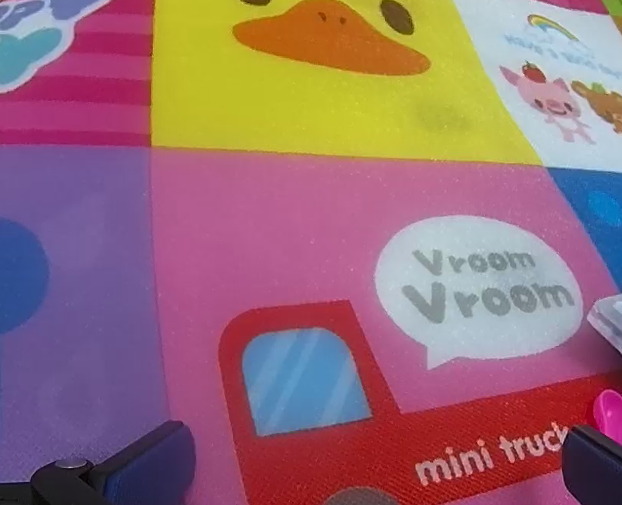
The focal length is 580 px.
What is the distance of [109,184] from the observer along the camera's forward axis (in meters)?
0.201

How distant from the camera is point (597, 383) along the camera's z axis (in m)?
0.197

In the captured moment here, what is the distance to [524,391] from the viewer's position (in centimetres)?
18.8

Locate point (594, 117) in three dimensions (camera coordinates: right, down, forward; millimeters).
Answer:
(181, -91, 333)

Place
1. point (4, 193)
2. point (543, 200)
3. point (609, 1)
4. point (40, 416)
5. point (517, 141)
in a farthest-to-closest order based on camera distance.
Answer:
point (609, 1), point (517, 141), point (543, 200), point (4, 193), point (40, 416)

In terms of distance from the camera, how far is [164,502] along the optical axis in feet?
0.405

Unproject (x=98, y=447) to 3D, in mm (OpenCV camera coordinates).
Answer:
(-61, 53, 146)

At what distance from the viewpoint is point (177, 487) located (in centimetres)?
13.2

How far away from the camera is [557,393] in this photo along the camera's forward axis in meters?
0.190

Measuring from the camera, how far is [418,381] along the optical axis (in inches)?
7.23

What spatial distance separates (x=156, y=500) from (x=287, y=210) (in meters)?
0.126

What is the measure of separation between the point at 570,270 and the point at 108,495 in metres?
0.209

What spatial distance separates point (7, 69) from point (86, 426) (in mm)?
159

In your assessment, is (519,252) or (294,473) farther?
(519,252)

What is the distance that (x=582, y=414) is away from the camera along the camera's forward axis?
0.186 m

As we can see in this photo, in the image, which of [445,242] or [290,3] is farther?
[290,3]

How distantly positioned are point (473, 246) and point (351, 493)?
11.9 centimetres

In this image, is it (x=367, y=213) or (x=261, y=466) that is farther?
(x=367, y=213)

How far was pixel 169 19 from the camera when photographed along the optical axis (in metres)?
0.259

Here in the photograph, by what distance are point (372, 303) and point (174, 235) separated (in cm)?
7.4

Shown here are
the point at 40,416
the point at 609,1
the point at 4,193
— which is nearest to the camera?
the point at 40,416

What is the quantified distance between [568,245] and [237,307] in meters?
0.155

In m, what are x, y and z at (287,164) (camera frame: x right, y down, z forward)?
(-0.010, -0.036, 0.233)
